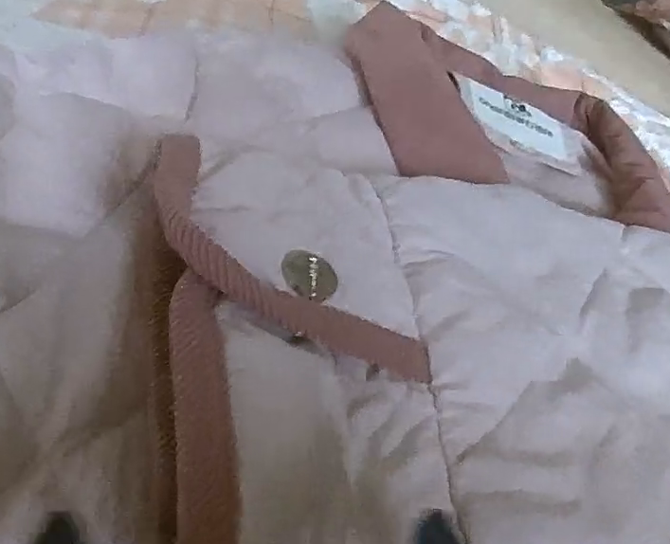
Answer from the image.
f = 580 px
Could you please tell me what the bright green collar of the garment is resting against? The collar is actually a dusty pink rather than bright green, and it is resting against a patterned fabric.
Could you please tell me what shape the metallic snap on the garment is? Round, like a disc
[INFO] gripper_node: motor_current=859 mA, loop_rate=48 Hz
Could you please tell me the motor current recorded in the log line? The recorded motor current is 859 mA.
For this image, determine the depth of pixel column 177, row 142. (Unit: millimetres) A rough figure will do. 180
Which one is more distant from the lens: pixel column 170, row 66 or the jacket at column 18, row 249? pixel column 170, row 66
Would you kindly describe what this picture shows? A pale pink padded jacket with darker pink trim, a metallic snap and a white label inside the collar is lying on a patterned fabric.
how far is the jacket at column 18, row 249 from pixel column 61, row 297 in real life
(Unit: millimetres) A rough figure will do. 21
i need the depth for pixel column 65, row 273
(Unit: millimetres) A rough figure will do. 157
